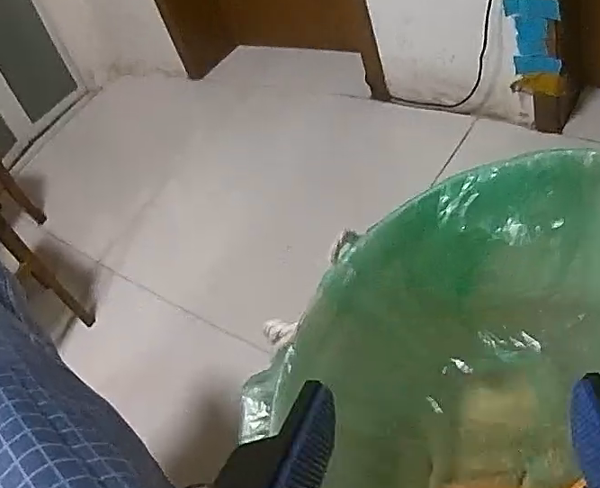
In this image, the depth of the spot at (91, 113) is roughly 227 centimetres.
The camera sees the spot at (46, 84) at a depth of 227 centimetres.
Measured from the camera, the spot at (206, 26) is 203 centimetres away.
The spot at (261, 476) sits 9 centimetres from the camera.
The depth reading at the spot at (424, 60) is 138 centimetres.
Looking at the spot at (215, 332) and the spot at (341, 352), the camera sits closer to the spot at (341, 352).
